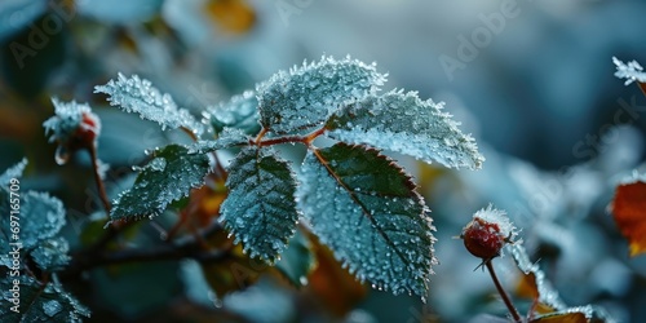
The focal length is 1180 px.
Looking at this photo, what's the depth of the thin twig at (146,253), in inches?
About 12.4 in
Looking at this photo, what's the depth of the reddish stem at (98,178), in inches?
About 11.9 in
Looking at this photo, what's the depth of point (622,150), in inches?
About 17.4 in
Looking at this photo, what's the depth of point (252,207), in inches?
About 10.0 in
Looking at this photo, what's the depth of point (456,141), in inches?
About 10.0 in
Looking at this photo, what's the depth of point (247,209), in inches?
About 10.0 in
